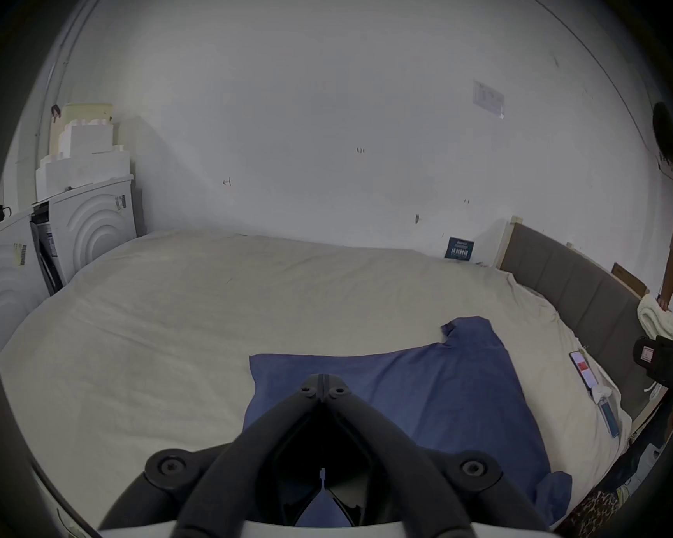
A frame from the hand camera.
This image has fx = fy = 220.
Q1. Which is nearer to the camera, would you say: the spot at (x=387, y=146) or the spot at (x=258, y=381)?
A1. spot at (x=258, y=381)

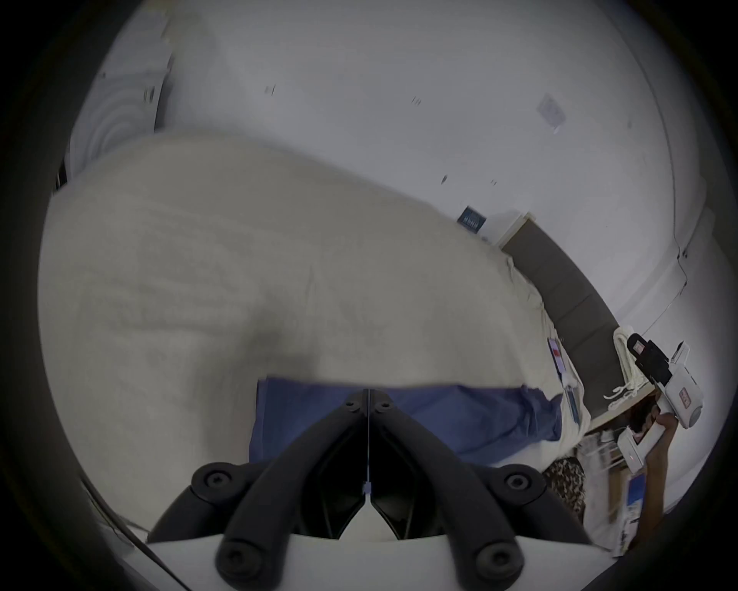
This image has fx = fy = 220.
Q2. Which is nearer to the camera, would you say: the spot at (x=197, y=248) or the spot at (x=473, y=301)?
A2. spot at (x=197, y=248)

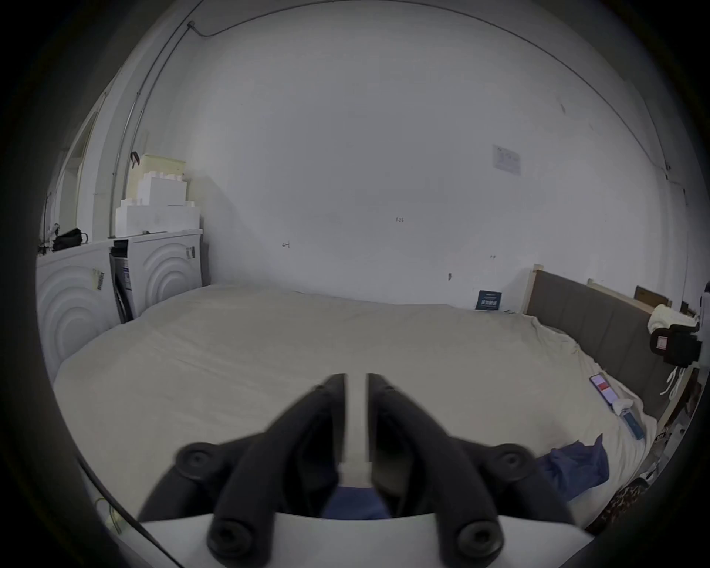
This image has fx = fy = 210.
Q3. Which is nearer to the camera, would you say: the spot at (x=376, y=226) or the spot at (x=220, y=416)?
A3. spot at (x=220, y=416)

